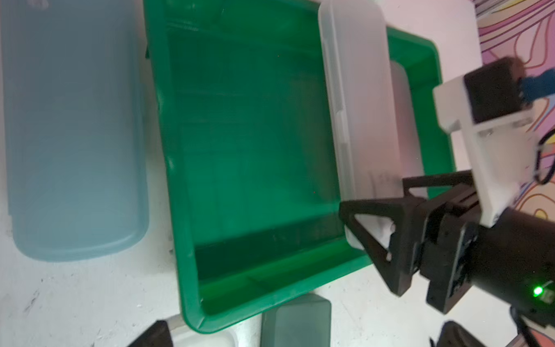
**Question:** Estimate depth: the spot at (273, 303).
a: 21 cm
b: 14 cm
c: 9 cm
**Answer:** a

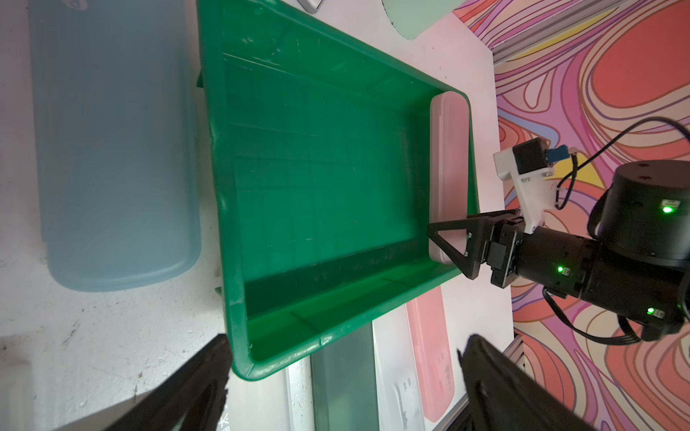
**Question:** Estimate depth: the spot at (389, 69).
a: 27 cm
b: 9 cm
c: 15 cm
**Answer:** a

